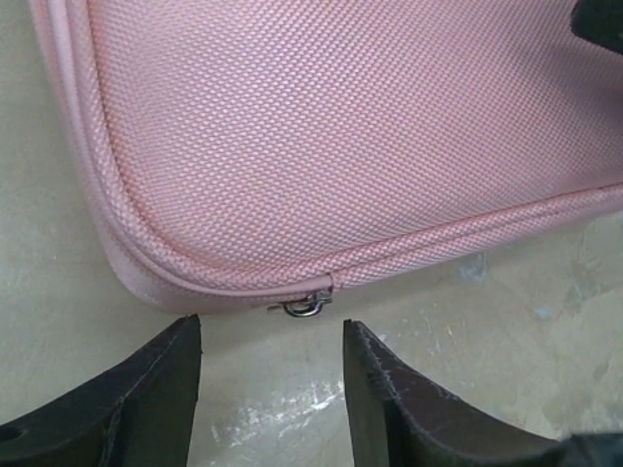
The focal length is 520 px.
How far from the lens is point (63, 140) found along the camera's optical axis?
0.199 metres

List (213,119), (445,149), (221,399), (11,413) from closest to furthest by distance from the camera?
(213,119)
(445,149)
(11,413)
(221,399)

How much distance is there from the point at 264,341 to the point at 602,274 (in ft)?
0.641

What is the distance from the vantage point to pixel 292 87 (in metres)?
0.128

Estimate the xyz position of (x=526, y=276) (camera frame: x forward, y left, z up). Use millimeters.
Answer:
(268, -110, -22)

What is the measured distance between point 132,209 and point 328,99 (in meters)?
0.055

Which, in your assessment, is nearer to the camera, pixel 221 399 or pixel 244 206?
pixel 244 206

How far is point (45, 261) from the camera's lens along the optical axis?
189 mm

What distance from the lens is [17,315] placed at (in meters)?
0.182

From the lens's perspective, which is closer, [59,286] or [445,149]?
[445,149]

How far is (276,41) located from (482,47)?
0.207ft

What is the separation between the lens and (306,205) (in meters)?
0.125

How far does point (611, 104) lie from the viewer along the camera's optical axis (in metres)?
0.168

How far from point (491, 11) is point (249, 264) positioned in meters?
0.105

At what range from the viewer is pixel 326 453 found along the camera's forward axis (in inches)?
8.46

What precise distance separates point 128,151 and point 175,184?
0.040 feet

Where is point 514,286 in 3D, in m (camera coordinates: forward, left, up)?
(0.264, -0.103, -0.027)

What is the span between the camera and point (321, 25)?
13.4cm

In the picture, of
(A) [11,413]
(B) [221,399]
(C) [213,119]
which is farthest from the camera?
(B) [221,399]

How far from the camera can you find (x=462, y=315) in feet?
0.821

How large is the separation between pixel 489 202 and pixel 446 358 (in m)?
0.118

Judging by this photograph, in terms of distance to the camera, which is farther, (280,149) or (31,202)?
(31,202)

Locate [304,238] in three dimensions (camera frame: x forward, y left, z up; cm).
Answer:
(12.6, 0.2, -0.1)
